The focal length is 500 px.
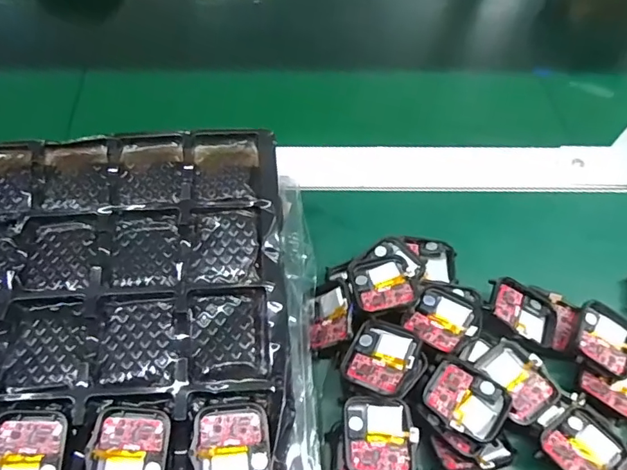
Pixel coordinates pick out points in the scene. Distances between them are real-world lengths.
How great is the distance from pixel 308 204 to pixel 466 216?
12.5cm

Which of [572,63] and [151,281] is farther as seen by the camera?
[572,63]

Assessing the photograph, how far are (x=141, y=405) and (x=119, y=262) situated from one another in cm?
8.6

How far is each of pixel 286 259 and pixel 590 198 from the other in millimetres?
248

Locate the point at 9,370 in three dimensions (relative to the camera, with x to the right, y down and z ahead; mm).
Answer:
(-159, 70, 243)

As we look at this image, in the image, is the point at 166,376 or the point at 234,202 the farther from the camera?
the point at 234,202

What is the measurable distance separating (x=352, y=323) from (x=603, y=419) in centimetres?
15.0

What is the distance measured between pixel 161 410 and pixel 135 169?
0.16 m

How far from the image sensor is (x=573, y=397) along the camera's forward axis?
0.30 m

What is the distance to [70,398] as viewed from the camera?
0.763 feet

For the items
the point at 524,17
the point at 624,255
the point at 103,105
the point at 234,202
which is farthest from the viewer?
the point at 524,17

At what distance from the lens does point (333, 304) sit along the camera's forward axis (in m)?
0.31

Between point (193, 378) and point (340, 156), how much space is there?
21.0 centimetres

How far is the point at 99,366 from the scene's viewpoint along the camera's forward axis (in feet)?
0.82

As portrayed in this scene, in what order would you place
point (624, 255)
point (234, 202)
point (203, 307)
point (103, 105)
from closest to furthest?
1. point (203, 307)
2. point (234, 202)
3. point (624, 255)
4. point (103, 105)

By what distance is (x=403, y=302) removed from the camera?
0.984ft

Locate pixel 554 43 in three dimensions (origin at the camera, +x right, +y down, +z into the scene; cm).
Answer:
(55.8, -44.6, 123.5)

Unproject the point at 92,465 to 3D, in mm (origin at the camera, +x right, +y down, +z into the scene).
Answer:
(-104, 109, 222)

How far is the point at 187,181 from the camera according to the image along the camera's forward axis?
12.34 inches

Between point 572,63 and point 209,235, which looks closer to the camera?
point 209,235

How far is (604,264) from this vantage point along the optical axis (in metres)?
0.37

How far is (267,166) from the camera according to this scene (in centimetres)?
31.4

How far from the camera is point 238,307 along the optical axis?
0.900ft
